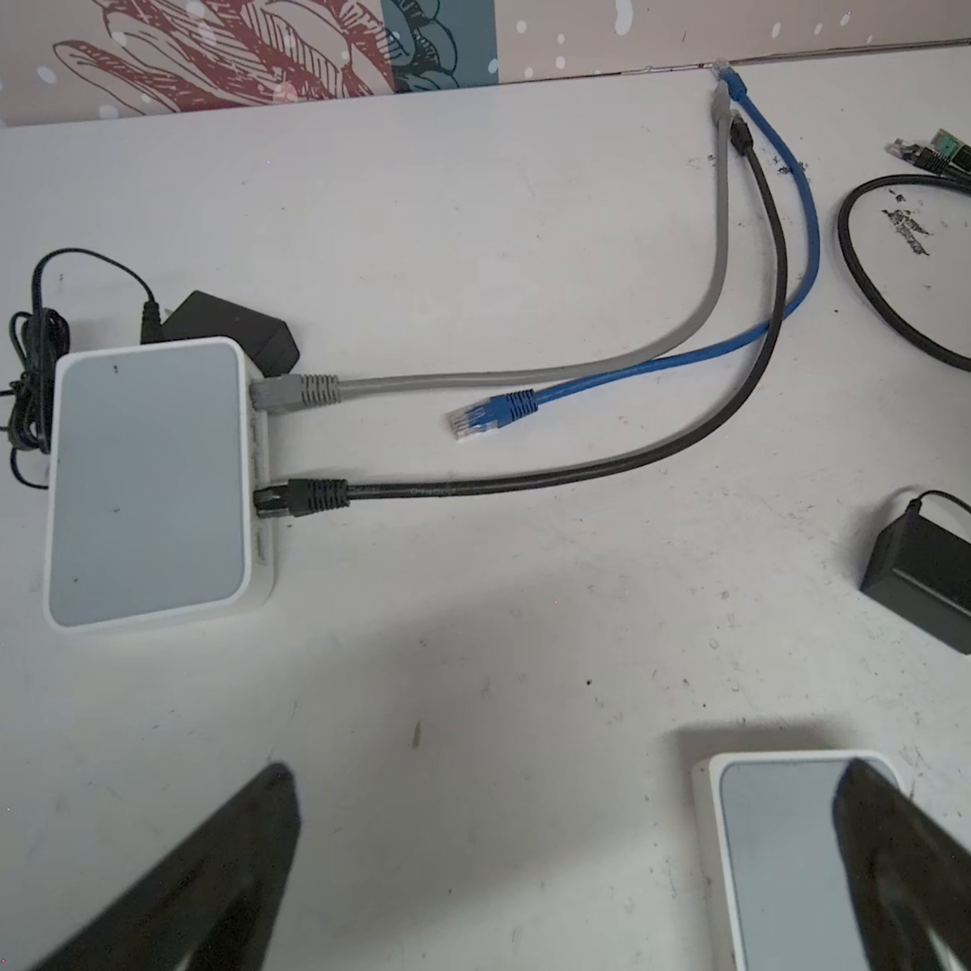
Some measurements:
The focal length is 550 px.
Estimate the straight-line distance from the gripper tips to the blocky black adapter @ (x=934, y=578). Answer in cm. Reply in plain English. Answer: The fingertips are 20.4 cm from the blocky black adapter @ (x=934, y=578).
